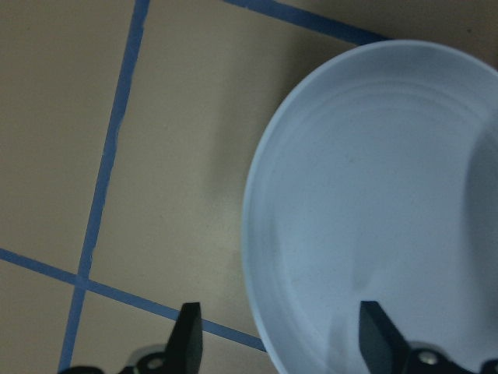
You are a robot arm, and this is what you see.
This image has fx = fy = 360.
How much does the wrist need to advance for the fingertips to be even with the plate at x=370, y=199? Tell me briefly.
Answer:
57 millimeters ahead.
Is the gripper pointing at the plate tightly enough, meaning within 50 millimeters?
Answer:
no
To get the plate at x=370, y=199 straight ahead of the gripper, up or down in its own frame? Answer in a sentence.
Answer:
Move the gripper up.
